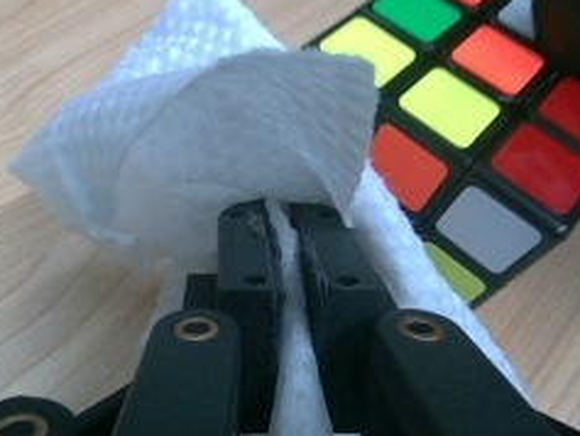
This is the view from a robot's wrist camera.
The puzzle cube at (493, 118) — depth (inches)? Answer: Its depth is about 4 in.
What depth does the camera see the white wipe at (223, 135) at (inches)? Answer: Approximately 3 in.
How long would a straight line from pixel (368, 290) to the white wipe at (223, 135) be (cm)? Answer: Looks like 3 cm.
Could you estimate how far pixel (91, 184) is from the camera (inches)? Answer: 4 in.
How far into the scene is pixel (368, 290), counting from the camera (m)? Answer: Pixel (368, 290) sits about 0.07 m away.
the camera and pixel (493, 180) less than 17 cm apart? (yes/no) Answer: Yes
